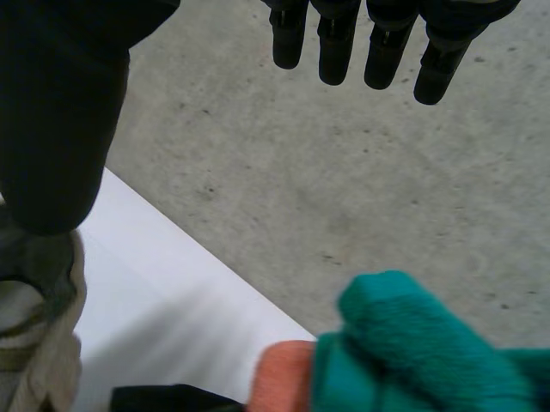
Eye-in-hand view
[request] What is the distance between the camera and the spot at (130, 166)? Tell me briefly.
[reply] It's about 55.7 centimetres away.
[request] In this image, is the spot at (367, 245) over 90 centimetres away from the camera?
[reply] Nope
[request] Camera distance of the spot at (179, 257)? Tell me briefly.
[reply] Its depth is about 46.8 centimetres.
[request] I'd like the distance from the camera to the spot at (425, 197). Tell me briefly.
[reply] I'd estimate 46.1 centimetres.
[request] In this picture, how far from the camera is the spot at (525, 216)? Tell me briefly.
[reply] About 43.0 centimetres from the camera.
